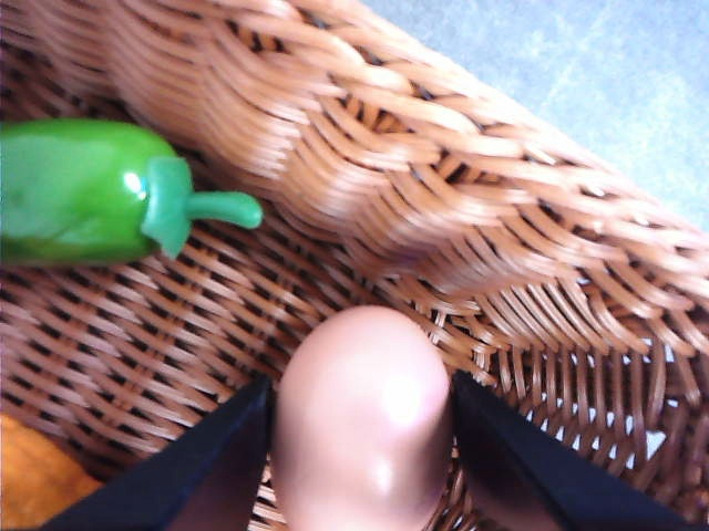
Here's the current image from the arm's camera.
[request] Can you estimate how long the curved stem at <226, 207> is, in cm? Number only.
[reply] 1.6
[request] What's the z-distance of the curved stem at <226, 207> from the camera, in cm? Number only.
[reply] 10.3
